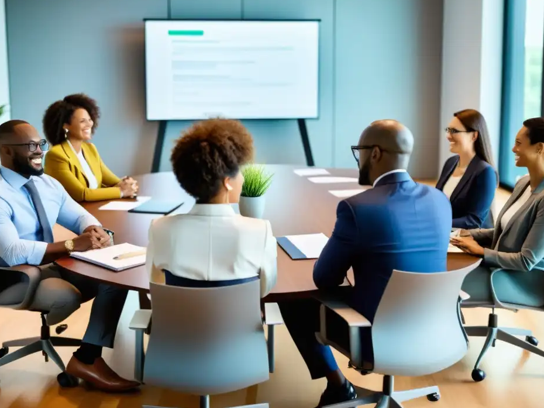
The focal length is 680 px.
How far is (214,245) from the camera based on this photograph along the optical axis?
6.83 feet

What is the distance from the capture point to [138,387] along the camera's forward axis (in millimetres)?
2921

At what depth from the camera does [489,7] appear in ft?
24.0

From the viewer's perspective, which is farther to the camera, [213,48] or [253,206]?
[213,48]

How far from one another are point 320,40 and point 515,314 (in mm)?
4987

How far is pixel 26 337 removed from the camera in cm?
348

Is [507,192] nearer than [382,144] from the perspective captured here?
No

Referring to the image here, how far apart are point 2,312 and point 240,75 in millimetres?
4670

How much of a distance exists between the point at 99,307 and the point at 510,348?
1973mm

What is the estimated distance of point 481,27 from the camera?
732cm

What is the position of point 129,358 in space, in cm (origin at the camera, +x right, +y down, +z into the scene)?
(-69, 74, 330)

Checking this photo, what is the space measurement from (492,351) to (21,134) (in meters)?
2.38

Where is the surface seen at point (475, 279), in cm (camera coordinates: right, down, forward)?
(85, 31, 285)

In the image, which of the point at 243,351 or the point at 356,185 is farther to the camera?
the point at 356,185

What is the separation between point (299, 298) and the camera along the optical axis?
2.46 meters

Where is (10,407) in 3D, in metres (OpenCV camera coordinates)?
(-1.06, 0.82, 2.78)

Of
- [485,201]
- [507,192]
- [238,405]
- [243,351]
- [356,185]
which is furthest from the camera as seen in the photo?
[507,192]

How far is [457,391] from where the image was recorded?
291 cm

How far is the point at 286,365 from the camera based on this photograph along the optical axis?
126 inches

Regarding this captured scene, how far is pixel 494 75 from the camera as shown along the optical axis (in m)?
7.52

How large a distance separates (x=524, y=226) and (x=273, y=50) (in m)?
5.40

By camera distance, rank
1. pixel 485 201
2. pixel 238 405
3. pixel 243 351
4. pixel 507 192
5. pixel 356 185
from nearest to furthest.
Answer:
pixel 243 351 < pixel 238 405 < pixel 485 201 < pixel 356 185 < pixel 507 192

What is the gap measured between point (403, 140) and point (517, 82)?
5.65 m
